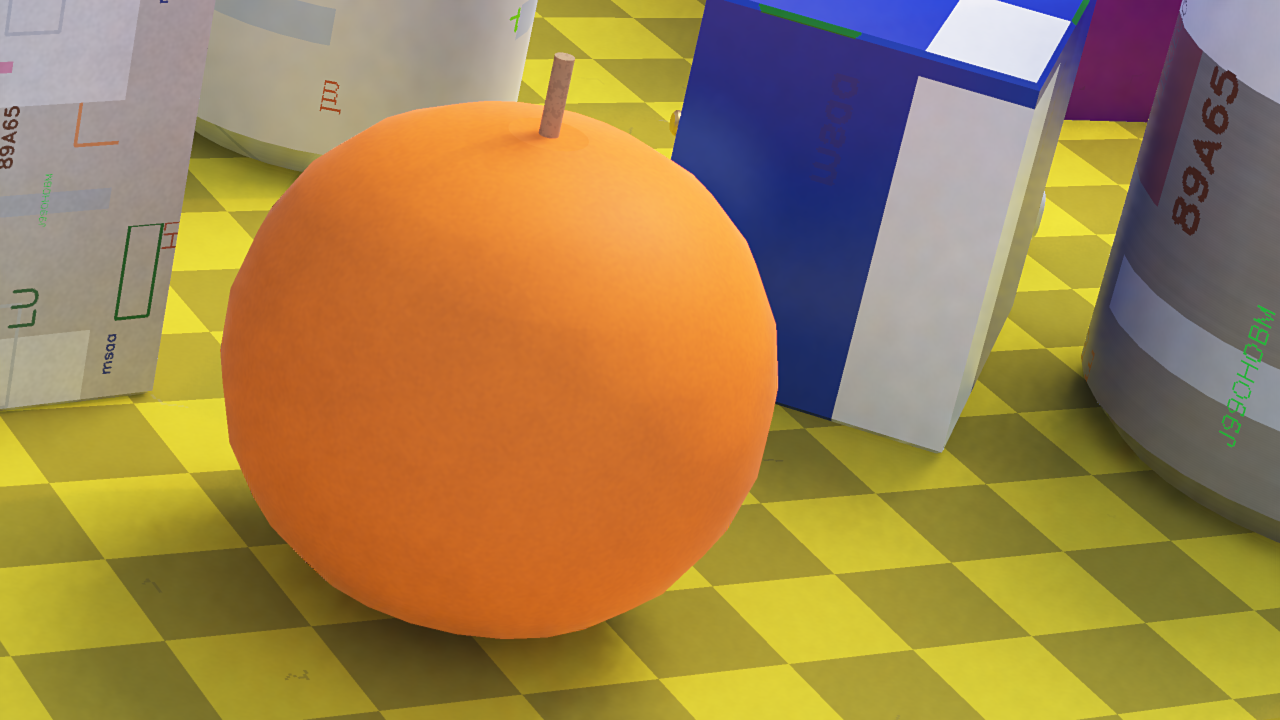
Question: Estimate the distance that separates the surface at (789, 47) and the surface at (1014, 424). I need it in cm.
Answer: 7.3 cm.

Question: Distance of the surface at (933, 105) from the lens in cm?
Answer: 49.1 cm.

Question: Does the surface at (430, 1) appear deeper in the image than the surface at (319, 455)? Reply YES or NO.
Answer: YES.

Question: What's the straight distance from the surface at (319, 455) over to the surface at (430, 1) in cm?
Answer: 15.3 cm.

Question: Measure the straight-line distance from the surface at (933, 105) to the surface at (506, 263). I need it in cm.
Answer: 11.0 cm.

